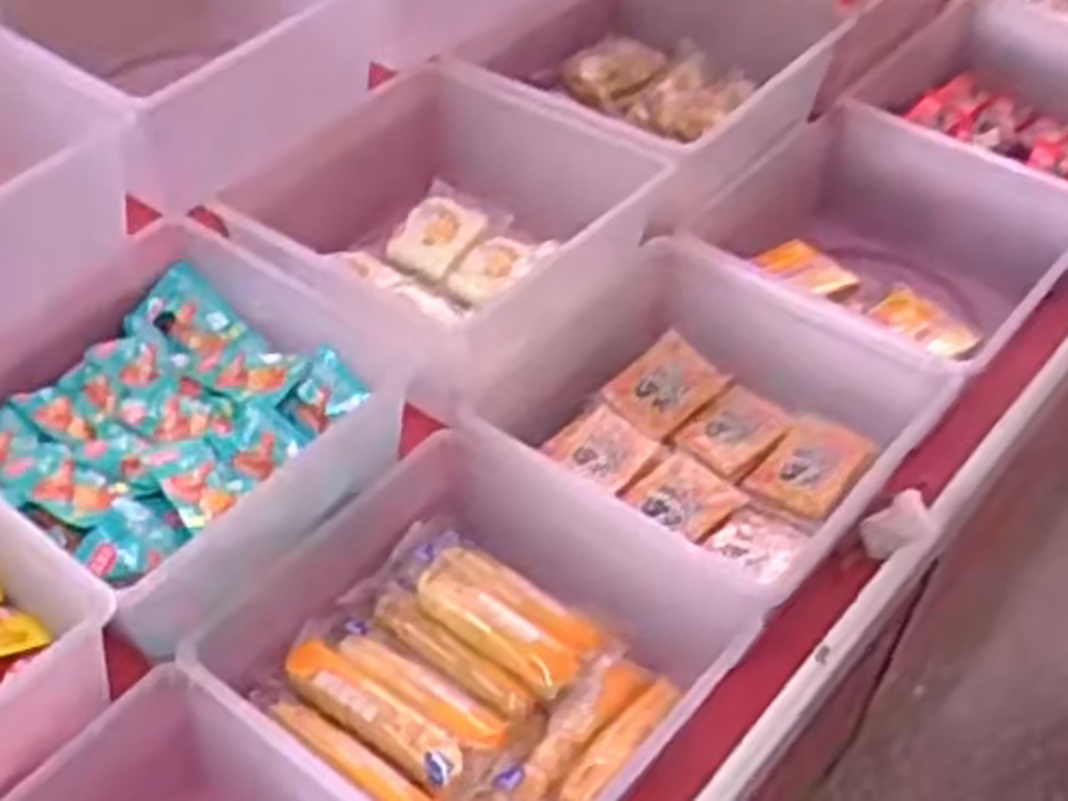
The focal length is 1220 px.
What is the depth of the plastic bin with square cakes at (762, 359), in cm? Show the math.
Edges: (577, 299), (879, 491)
True size ≈ 29.1 cm
Apparent size = √((879 - 577)² + (491 - 299)²) = 358 px
Depth = focal length · true size / apparent size = 1220 · 29.1 / 358 = 99.2 cm
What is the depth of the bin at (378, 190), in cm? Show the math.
Edges: (208, 205), (668, 167)
True size ≈ 40.8 cm
Apparent size = √((668 - 208)² + (205 - 167)²) = 462 px
Depth = focal length · true size / apparent size = 1220 · 40.8 / 462 = 107.7 cm
